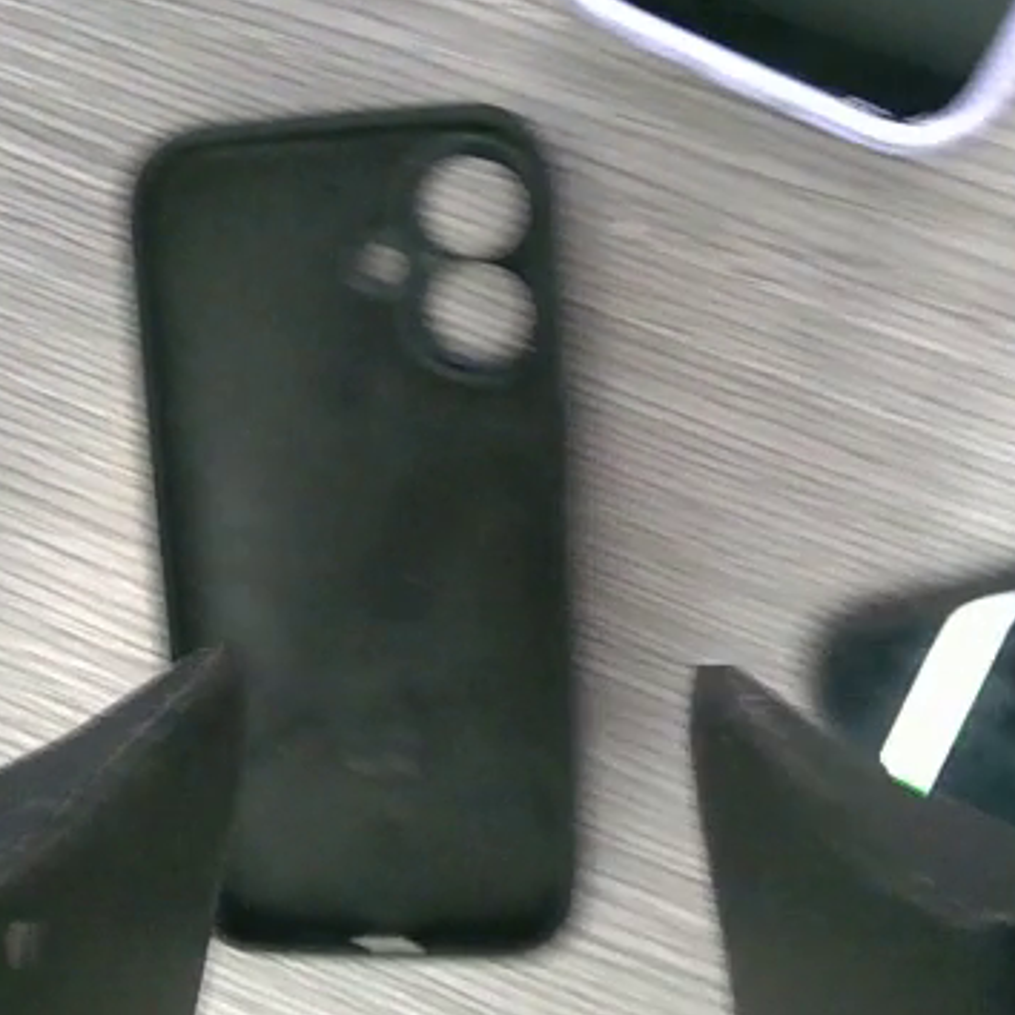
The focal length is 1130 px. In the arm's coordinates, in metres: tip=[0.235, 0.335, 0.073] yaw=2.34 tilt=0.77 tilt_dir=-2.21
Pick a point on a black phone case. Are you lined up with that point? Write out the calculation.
Black phone case: pixel (359, 485)
Where the gripper would land if it went straight down: (513, 620)
Offset right in the picture ≈ -0.028 m
Offset up in the picture ≈ 0.024 m
Picture right, in the arm's axes = (cos(yaw), sin(yaw)) = (cos(2.34), sin(2.34)) = (-0.696, 0.718)
Picture up, in the arm's axes = (-sin(yaw), cos(yaw)) = (-0.718, -0.696)
Move = offset right × picture right + offset up × picture up = -0.028 × (-0.696, 0.718) + 0.024 × (-0.718, -0.696) = (0.002, -0.037) m
New position = tip + move = (0.235, 0.335) + (0.002, -0.037) = (0.237, 0.298) m
Length of the move = √(0.002² + (-0.037)²) = 0.037 m
Lined up (within 0.02 m)? 0.037 ≥ 0.02, so no
